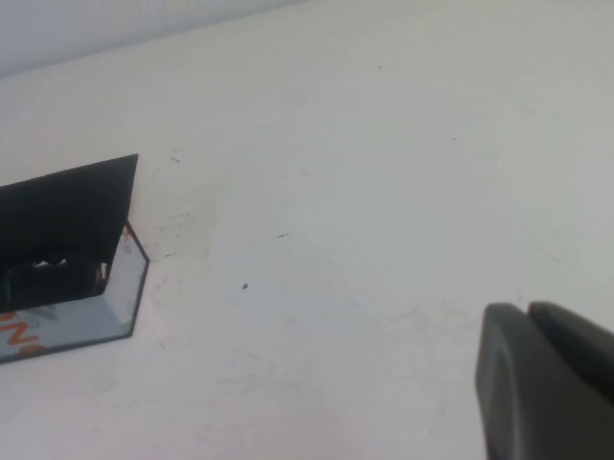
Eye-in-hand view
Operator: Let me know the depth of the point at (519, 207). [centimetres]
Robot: Its depth is about 35.3 centimetres.
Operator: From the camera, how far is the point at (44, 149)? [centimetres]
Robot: The depth is 57.2 centimetres.
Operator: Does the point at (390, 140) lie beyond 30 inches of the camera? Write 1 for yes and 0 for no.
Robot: 0
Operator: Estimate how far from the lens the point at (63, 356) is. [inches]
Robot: I'd say 13.9 inches.
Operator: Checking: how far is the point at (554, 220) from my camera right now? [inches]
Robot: Its depth is about 13.3 inches.
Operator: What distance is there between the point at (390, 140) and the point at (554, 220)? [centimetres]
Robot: About 14.6 centimetres, straight-line.
